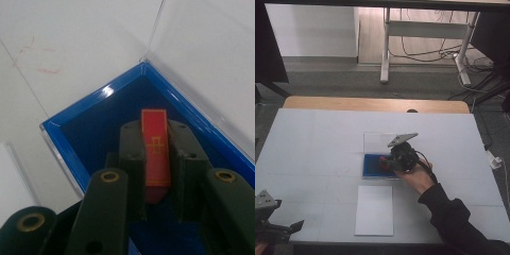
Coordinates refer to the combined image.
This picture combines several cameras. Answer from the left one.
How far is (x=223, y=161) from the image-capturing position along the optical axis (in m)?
0.126

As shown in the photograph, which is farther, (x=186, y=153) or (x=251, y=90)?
(x=251, y=90)

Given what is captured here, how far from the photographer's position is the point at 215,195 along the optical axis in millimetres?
63

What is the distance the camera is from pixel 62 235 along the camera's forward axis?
0.062 m

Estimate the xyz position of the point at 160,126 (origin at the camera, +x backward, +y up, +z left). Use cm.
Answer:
(-10.1, 0.1, -1.5)

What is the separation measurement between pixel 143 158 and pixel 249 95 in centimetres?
12.0

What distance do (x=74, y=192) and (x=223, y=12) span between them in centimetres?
19.3

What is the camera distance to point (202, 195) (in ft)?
0.242

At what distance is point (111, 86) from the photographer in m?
0.155

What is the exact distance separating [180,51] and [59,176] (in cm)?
13.1

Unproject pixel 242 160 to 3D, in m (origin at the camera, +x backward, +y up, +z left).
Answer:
(-0.122, -0.018, -0.062)

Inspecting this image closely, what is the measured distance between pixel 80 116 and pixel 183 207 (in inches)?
3.65

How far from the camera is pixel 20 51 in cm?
20.2

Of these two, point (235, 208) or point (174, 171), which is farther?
point (174, 171)

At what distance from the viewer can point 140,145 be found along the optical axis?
3.39 inches

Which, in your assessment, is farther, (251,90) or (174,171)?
(251,90)

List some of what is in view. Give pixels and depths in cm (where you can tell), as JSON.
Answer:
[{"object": "small red card", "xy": [154, 154], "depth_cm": 9.2}, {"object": "clear lid", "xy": [252, 69]}]

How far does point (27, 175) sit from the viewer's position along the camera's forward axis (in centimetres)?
14.9
